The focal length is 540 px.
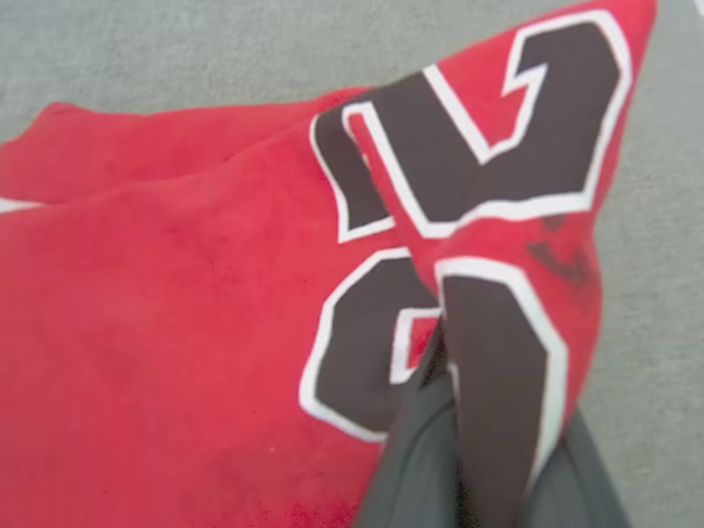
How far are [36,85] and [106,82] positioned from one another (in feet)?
0.08

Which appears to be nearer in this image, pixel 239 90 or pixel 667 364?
pixel 667 364

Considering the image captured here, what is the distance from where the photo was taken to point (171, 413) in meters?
0.15

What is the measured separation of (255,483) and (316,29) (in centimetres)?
18.9

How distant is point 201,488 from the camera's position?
145mm

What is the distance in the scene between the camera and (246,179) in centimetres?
17.1

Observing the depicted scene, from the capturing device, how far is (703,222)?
20.2 cm

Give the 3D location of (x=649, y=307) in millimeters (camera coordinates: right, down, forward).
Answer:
(115, 17, 188)

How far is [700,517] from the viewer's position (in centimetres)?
15.5

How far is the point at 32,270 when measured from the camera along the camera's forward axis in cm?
17.5

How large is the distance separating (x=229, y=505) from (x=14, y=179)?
0.13 metres

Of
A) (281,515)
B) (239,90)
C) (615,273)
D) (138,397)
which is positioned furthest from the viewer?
(239,90)

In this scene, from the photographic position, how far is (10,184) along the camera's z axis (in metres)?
0.20

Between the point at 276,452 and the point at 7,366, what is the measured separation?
8.0cm

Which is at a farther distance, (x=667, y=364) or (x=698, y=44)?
(x=698, y=44)

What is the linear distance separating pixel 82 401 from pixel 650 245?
0.660 ft

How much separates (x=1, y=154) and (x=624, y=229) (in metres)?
0.23

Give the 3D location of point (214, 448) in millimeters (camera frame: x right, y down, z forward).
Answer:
(-35, 48, 147)

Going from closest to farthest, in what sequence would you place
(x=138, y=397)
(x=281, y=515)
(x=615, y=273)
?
(x=281, y=515) → (x=138, y=397) → (x=615, y=273)

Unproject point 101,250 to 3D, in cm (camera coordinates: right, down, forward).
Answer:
(-7.1, -0.4, 17.4)

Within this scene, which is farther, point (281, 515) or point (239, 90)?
point (239, 90)

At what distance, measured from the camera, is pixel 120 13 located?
0.818 ft

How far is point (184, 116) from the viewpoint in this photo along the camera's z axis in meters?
0.20
